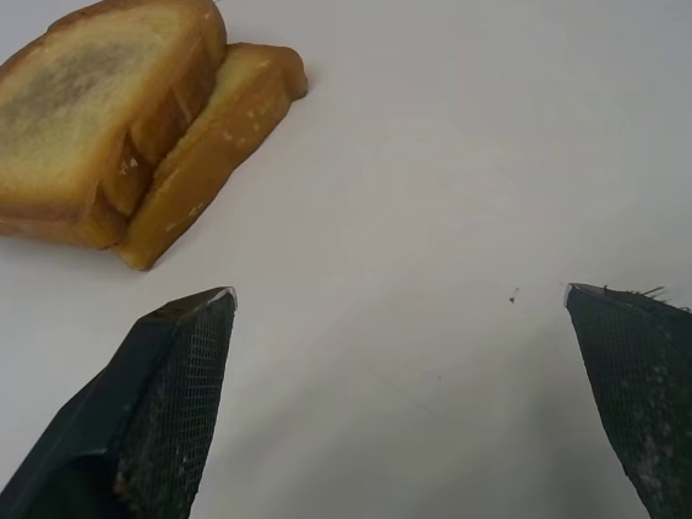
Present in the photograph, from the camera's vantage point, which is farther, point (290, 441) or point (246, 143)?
point (246, 143)

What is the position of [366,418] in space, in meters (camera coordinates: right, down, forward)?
(0.005, 0.042, 0.129)

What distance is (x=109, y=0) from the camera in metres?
0.25

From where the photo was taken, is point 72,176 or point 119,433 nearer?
point 119,433

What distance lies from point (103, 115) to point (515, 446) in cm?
17.8

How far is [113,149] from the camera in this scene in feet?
0.56

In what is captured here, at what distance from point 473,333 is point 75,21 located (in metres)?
0.24

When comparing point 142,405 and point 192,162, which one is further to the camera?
point 192,162

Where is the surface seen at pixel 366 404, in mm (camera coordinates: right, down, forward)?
(6, 39, 131)

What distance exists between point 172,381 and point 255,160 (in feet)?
0.49

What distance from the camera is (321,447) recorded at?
12.4cm

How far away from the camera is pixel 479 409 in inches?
4.80

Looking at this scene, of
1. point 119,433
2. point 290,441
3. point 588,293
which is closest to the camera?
point 119,433

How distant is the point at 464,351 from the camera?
132 mm

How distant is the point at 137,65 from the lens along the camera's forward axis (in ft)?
0.66

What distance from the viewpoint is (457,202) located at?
163 mm

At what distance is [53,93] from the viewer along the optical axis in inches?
8.01

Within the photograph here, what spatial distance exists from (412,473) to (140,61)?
18.8 cm

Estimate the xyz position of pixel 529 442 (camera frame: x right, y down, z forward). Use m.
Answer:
(0.042, 0.043, 0.110)

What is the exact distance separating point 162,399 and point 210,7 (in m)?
0.20

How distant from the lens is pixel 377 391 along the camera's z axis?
0.436ft

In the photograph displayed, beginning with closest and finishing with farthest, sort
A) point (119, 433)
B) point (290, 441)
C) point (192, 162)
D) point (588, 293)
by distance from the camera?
point (119, 433)
point (588, 293)
point (290, 441)
point (192, 162)
